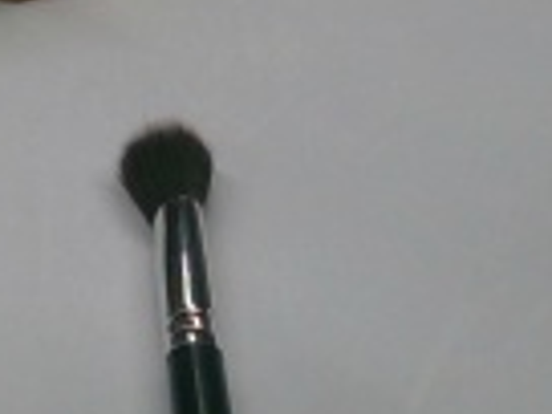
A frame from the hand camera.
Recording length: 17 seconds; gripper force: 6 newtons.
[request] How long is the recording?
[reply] 17 seconds
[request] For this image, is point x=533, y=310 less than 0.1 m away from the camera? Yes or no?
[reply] no
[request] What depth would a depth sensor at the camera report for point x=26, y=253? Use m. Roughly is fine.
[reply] Maybe 0.22 m.
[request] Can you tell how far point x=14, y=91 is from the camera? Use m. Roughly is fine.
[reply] Roughly 0.28 m from the viewpoint.
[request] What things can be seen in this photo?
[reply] A makeup brush on a plain surface is in view, along with a sliver of something unclear in the top left corner.
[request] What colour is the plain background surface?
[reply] The background surface is light grey.
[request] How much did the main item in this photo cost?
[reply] Can't tell from the photo.
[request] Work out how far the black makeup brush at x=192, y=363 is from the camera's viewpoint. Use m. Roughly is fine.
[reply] Somewhere near 0.18 m.
